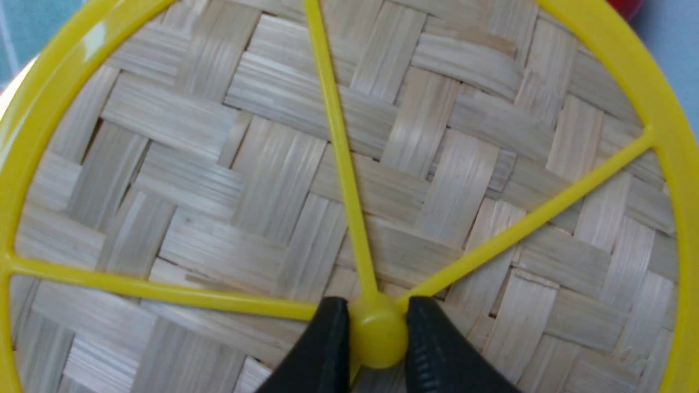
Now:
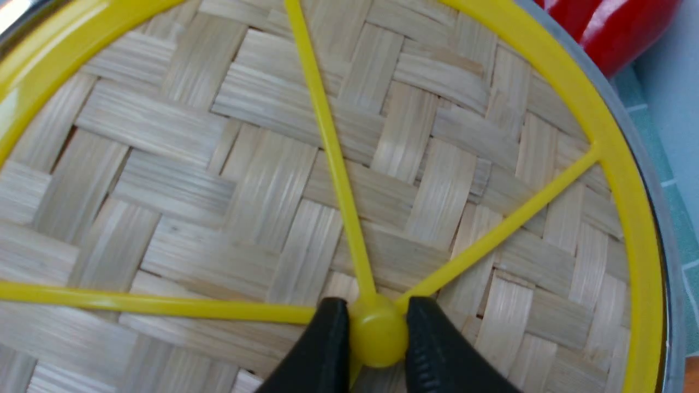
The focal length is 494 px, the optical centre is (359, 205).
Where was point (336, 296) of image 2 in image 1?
moved
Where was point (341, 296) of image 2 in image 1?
moved
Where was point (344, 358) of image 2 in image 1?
on the gripper
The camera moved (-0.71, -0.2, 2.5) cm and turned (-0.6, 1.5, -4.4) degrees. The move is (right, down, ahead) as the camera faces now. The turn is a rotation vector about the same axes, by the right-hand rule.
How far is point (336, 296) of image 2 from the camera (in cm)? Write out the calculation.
Same point in image 1: it moved, so can't triangulate
Depth ≈ 11.4 cm
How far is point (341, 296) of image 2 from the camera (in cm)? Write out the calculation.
Same point in image 1: it moved, so can't triangulate
Depth ≈ 11.4 cm
